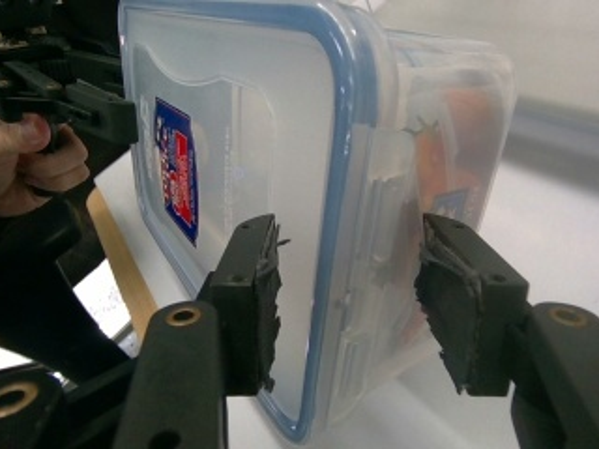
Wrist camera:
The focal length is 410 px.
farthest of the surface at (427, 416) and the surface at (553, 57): the surface at (553, 57)
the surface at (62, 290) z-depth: 18.6 inches
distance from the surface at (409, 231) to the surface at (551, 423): 2.2 inches
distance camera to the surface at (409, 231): 4.3 inches
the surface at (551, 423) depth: 2.4 inches
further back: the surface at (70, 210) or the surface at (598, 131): the surface at (70, 210)
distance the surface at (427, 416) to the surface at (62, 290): 17.2 inches
